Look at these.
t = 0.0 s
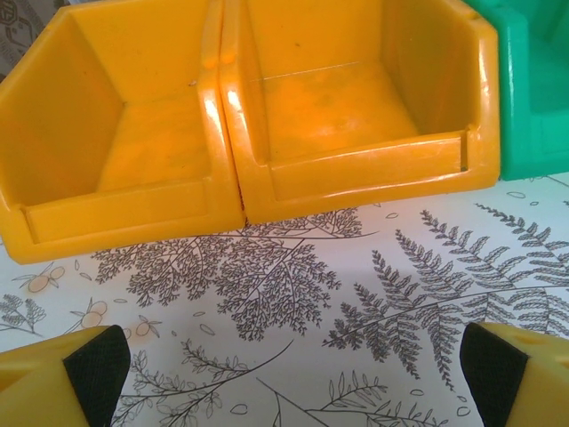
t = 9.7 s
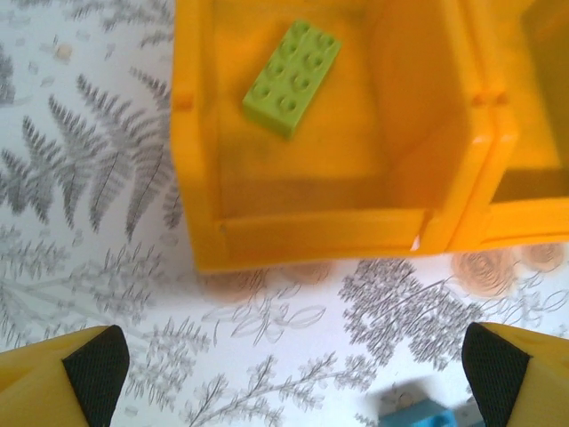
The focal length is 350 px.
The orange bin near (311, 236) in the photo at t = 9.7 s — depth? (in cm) about 15.3 cm
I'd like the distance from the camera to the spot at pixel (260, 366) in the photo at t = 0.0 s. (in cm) about 15.1 cm
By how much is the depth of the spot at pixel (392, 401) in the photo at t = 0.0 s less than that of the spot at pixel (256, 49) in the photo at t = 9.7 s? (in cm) 7.9 cm
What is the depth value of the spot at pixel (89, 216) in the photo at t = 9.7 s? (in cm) about 18.3 cm
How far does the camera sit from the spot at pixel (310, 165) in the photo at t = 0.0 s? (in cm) about 16.0 cm
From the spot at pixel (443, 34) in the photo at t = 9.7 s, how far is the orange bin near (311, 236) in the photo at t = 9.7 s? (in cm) about 10.5 cm
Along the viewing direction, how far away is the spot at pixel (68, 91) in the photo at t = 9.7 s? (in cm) about 19.7 cm
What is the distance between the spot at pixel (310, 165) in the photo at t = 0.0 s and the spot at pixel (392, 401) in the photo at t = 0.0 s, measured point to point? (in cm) about 10.4 cm
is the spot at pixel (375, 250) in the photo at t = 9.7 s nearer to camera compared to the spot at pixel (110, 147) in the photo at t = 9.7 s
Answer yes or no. yes
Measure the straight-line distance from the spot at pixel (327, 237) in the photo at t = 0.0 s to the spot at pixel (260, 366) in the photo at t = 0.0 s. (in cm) about 7.3 cm
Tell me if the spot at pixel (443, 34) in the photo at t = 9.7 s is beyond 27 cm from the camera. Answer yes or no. no
